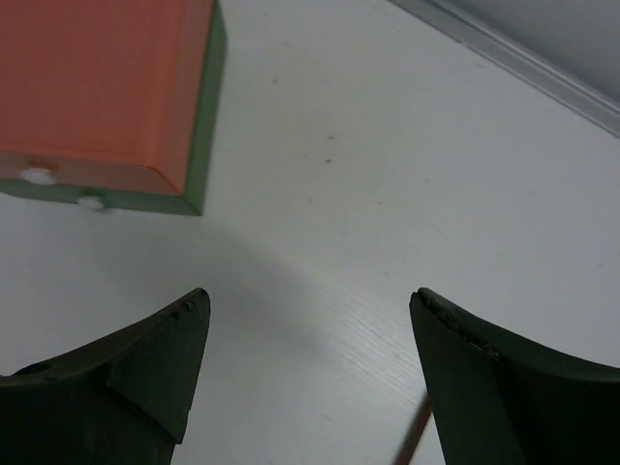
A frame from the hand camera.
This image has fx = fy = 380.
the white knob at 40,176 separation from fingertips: 227 millimetres
